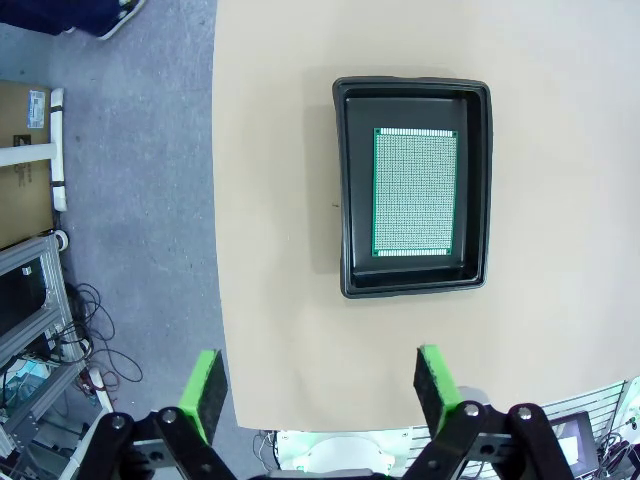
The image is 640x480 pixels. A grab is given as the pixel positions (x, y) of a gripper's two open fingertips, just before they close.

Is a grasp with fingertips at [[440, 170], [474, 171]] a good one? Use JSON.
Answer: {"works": false, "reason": "too_narrow"}

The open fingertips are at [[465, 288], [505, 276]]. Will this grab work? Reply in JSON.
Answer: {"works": false, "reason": "finger_hits_object"}

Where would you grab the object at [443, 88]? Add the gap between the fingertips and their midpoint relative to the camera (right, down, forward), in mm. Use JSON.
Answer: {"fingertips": [[445, 196], [500, 175]], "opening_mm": 63, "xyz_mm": [145, -56, 317]}

